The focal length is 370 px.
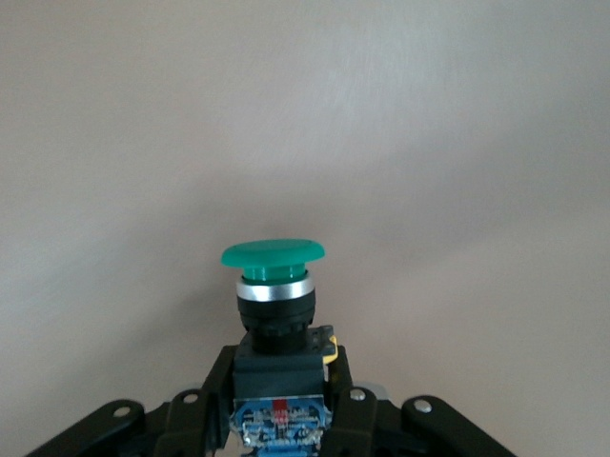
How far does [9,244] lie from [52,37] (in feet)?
0.47

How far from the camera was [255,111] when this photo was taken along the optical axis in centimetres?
24.5

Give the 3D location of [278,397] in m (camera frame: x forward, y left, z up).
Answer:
(0.130, 0.010, -0.059)

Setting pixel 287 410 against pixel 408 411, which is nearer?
pixel 408 411

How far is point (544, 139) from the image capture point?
0.834ft

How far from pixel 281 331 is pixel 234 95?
0.17 m

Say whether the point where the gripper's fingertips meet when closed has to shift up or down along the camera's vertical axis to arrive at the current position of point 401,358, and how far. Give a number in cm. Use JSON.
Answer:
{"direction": "down", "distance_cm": 3.9}

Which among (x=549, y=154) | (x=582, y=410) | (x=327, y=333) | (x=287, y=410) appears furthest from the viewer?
(x=582, y=410)

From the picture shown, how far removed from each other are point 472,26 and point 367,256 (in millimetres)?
168

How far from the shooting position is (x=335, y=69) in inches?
9.51

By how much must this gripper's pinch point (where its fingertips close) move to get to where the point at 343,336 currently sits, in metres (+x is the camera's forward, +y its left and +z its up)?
(0.114, -0.038, -0.021)

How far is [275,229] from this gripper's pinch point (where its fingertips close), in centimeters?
11.4

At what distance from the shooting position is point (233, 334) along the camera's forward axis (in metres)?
0.28

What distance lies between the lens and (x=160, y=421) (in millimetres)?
113

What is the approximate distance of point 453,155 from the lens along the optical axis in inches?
10.01

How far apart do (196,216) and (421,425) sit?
0.20 meters

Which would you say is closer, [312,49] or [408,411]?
[408,411]

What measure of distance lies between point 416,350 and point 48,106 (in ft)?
1.02

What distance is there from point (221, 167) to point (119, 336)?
14.9 centimetres

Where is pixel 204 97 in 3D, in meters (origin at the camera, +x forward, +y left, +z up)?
(0.243, 0.068, 0.088)

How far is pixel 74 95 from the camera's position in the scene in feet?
0.79

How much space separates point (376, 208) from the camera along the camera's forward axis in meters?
0.26

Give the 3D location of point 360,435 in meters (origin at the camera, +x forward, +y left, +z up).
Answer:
(0.090, -0.013, -0.051)

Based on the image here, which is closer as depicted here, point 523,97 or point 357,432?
point 357,432

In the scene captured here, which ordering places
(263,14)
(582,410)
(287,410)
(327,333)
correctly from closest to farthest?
(287,410), (327,333), (263,14), (582,410)

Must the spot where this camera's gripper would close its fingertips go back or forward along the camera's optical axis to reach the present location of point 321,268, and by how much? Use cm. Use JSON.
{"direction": "forward", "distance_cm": 10.3}

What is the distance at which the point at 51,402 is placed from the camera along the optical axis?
0.921 ft
